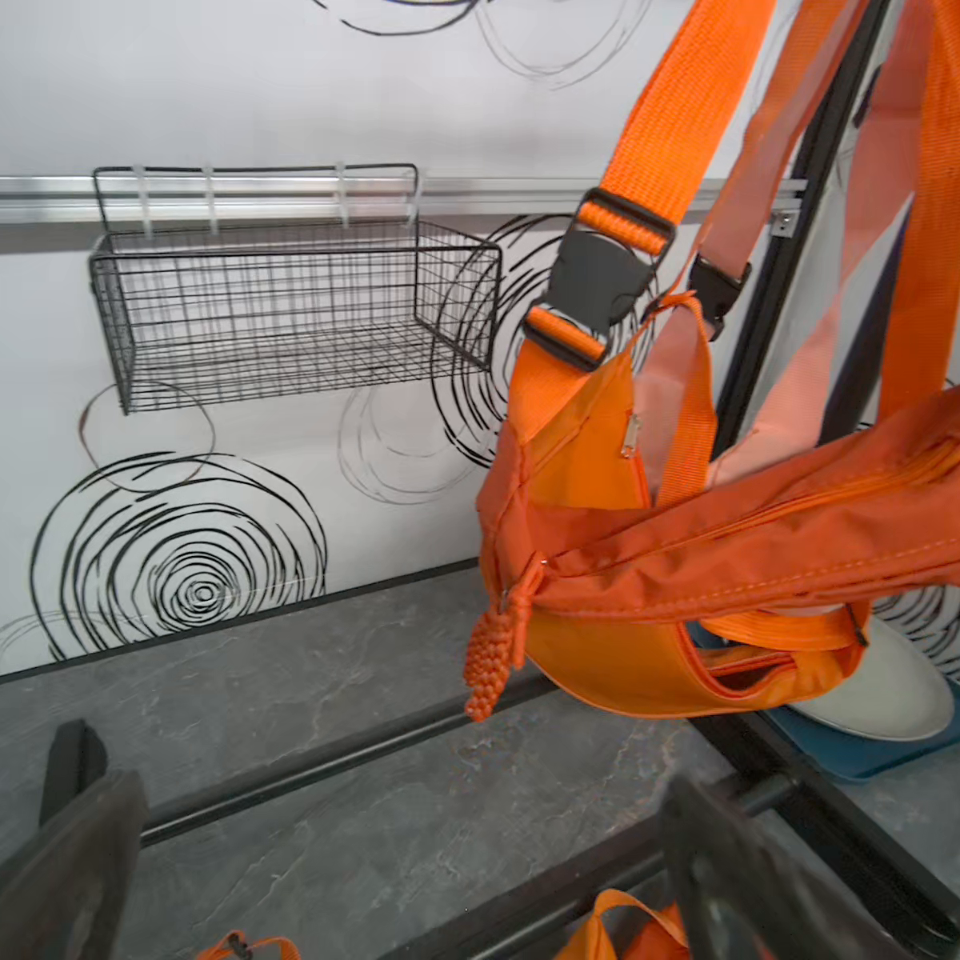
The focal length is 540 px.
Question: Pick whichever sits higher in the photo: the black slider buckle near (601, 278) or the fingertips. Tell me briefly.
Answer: The black slider buckle near (601, 278) is higher in the photo.

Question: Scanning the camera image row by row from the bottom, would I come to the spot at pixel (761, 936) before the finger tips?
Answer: Yes.

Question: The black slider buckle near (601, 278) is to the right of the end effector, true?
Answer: yes

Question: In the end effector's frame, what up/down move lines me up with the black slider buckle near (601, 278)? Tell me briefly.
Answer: Shift 5.9 cm up.

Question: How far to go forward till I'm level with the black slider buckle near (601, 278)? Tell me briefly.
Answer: The black slider buckle near (601, 278): 17.7 cm.

